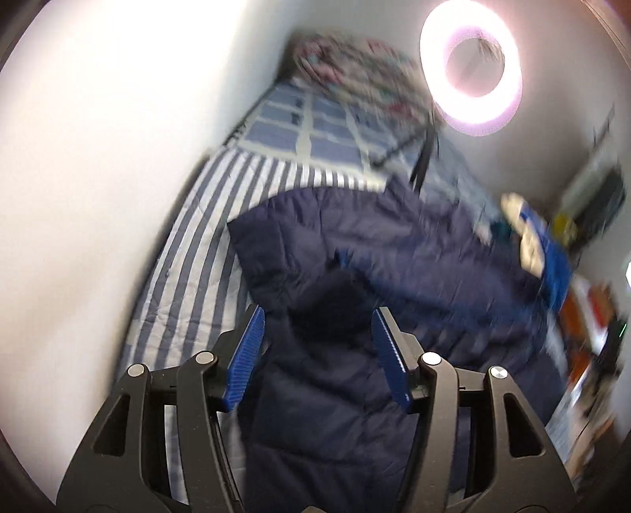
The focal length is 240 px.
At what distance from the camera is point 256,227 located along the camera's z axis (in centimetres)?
26.4

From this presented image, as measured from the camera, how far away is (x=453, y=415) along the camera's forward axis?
4.5cm

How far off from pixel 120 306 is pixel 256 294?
0.14m

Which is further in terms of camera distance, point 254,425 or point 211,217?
point 211,217

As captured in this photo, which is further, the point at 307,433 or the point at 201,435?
the point at 307,433

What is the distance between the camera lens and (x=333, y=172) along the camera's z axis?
44.4 centimetres

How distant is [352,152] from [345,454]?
0.58m

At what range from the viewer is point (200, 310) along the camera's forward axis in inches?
8.07

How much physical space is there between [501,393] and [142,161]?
0.27 meters

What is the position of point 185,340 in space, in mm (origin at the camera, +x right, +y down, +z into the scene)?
(-119, 82, 181)

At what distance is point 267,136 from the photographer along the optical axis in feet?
1.57

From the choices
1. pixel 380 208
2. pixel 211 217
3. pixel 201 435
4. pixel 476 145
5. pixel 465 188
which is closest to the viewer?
pixel 201 435

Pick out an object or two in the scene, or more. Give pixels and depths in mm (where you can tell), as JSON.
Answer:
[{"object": "dark navy quilted jacket", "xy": [354, 375], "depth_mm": 202}, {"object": "lit ring light", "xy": [469, 66]}, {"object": "blue-and-white striped bedspread", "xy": [185, 276], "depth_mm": 217}]

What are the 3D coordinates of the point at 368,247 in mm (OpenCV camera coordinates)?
(66, -2, 314)

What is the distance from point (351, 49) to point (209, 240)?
87.5cm

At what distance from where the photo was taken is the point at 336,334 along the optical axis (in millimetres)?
218

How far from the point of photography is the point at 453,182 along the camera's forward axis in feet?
2.44

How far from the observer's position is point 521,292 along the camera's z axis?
399 millimetres
